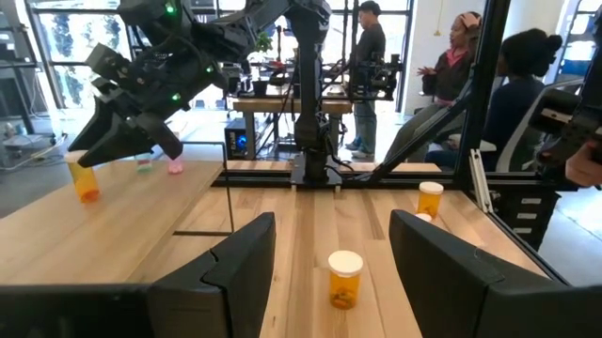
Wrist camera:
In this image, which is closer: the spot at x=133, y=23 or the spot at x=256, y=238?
The spot at x=256, y=238.

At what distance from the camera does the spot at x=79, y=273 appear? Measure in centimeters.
Around 26.0 centimetres.

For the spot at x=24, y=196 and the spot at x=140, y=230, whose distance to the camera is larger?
The spot at x=24, y=196.

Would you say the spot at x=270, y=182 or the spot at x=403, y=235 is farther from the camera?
The spot at x=270, y=182.

